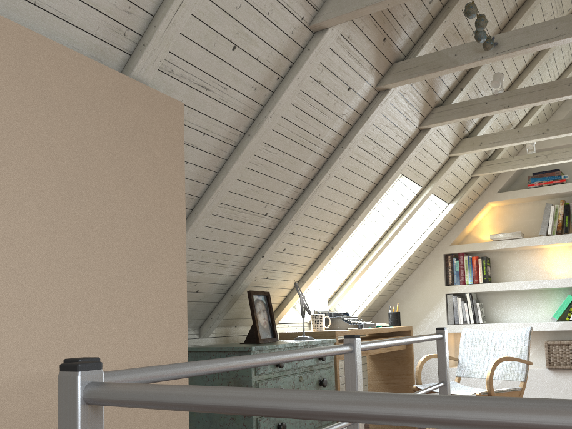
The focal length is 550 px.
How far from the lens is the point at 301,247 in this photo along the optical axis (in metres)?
3.02

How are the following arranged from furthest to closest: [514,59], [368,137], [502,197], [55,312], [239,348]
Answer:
1. [502,197]
2. [514,59]
3. [368,137]
4. [239,348]
5. [55,312]

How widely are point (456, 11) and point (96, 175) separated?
1755mm

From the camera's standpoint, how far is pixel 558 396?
3.91m

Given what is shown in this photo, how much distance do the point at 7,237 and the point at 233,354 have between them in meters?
1.32

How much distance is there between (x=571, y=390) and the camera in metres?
3.87

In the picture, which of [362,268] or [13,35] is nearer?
[13,35]

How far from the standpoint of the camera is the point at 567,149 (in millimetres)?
3688

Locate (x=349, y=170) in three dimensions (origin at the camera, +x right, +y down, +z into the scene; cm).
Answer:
(32, -22, 282)

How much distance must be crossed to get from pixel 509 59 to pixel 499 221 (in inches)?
68.5

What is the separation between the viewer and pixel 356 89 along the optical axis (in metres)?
2.40

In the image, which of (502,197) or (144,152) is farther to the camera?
(502,197)

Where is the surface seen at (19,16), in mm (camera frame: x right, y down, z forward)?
(-619, -455, 1355)

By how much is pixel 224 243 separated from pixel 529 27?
1.51 metres

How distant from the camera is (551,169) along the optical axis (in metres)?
4.40

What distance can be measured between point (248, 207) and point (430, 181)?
159 centimetres

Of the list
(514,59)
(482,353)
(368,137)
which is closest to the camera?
(368,137)

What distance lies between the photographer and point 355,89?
2.40m

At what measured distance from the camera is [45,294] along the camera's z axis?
4.07 feet

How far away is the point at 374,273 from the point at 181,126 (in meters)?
2.88

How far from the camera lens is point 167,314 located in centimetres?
155

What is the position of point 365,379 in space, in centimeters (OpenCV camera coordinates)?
(68, 141, 457)

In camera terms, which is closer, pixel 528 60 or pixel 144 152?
pixel 144 152
